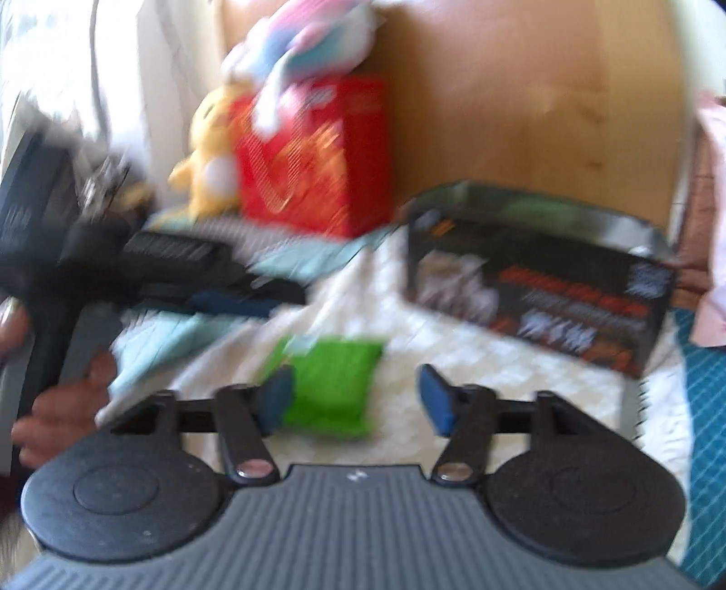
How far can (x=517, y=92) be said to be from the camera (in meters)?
0.281

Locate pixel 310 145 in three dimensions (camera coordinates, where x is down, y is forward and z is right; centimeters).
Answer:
(-17.0, 36.7, -5.1)

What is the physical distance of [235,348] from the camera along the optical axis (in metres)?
0.236

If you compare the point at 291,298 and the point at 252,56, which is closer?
the point at 291,298

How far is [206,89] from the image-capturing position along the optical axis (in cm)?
63.2

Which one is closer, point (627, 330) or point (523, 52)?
point (627, 330)

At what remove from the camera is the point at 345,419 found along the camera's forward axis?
16.4cm

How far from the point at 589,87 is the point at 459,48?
0.493 ft

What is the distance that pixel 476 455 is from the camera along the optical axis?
0.199 ft

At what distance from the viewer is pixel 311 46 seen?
0.283 meters

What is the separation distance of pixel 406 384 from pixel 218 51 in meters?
0.742

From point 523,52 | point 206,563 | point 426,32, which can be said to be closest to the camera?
point 206,563

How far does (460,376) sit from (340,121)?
0.291m

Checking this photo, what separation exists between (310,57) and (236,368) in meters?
0.316

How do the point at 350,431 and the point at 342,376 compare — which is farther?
the point at 342,376

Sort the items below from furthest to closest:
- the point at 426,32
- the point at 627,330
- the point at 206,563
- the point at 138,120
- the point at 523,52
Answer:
the point at 138,120 > the point at 426,32 > the point at 523,52 > the point at 627,330 > the point at 206,563

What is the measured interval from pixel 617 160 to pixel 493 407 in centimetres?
32.8

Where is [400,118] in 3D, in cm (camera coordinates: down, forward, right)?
(-22.0, 39.0, 5.9)

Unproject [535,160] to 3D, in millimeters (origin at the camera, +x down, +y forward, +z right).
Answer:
(-143, 313, 198)

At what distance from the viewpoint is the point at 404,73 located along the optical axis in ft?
1.157

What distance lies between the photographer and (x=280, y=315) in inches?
10.56

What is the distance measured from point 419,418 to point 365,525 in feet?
0.451

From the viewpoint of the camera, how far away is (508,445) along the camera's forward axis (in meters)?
0.134
